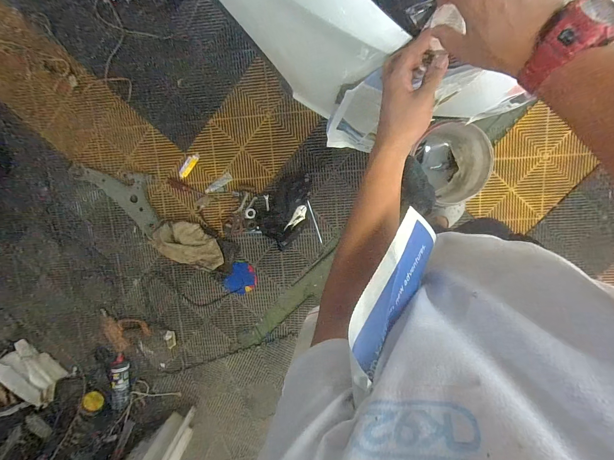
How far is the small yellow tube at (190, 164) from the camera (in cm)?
139.7
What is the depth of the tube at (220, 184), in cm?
139.7
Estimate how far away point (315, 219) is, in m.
1.388
